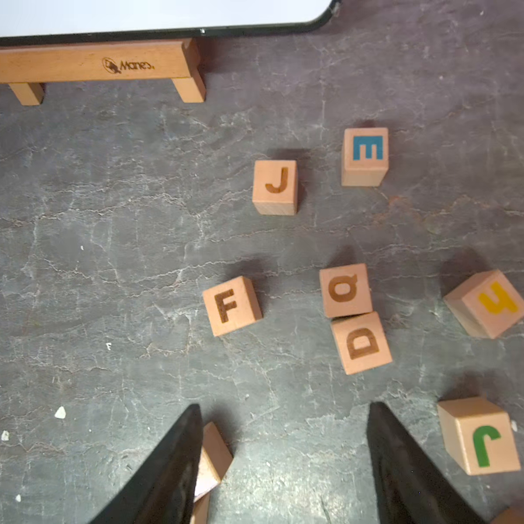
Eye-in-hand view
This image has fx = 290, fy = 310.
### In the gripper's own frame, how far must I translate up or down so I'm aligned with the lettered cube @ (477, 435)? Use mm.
Down by 74 mm.

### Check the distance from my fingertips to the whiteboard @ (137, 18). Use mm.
Approximately 247 mm.

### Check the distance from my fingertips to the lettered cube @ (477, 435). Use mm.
Approximately 141 mm.

